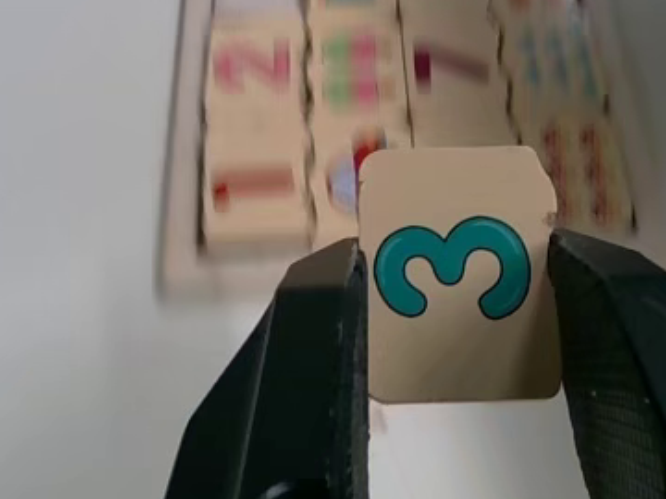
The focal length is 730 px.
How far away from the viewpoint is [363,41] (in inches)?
8.18

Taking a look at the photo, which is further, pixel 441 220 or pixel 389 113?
pixel 389 113

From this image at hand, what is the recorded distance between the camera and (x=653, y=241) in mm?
185

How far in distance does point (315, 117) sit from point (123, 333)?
0.243 feet

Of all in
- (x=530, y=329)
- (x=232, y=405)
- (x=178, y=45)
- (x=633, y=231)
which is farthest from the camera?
(x=178, y=45)

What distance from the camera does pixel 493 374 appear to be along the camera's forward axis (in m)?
0.10

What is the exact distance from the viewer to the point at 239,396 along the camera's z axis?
0.232ft

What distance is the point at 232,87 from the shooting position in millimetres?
204

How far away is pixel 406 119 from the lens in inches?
7.76

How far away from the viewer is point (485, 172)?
3.89 inches

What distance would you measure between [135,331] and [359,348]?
113 mm

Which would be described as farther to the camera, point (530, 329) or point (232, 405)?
point (530, 329)

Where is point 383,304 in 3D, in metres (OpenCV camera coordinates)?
(0.007, 0.007, 0.098)

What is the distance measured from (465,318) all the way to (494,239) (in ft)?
0.04

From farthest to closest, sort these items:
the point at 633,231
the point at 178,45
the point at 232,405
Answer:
the point at 178,45 → the point at 633,231 → the point at 232,405

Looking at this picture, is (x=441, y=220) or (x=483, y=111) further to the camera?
(x=483, y=111)

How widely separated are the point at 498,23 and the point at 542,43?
15 millimetres

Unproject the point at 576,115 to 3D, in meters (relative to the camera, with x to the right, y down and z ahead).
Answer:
(0.068, -0.037, 0.197)

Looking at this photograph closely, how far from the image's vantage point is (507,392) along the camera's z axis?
96 mm

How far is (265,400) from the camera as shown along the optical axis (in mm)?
68

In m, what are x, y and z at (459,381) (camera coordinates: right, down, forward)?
(0.017, 0.017, 0.097)

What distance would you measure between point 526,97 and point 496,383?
0.12 meters

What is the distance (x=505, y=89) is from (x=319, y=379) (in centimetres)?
15.2
